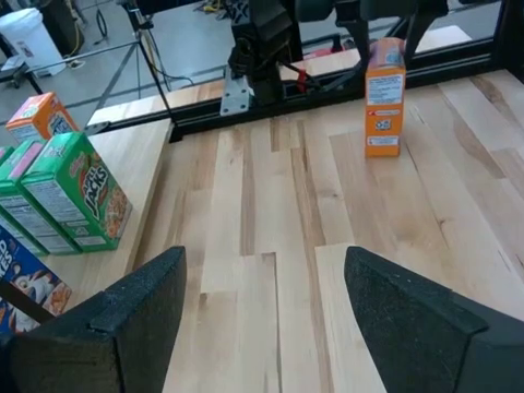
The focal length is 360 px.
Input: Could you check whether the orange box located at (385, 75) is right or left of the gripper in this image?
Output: Right
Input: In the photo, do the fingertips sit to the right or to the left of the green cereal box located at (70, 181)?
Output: Right
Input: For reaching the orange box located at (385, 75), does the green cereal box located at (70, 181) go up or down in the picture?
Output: Up
